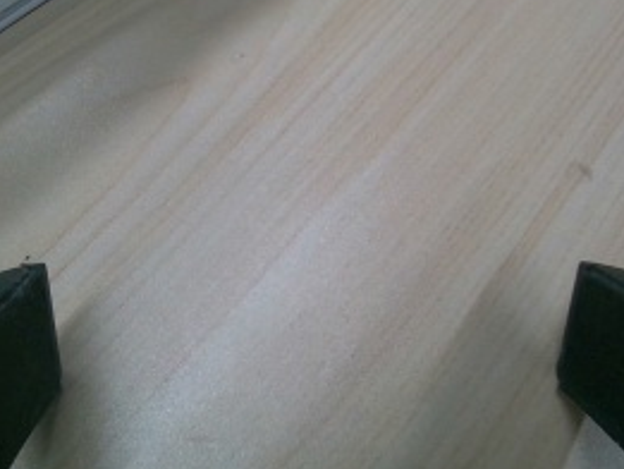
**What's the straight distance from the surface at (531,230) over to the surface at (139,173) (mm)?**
86 millimeters

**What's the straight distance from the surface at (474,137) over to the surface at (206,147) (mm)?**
63 millimeters

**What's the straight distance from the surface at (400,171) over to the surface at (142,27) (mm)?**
78 millimeters

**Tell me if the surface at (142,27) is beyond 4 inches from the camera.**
yes

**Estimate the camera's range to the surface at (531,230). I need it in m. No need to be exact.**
0.12 meters

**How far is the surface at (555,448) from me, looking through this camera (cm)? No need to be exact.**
10 centimeters

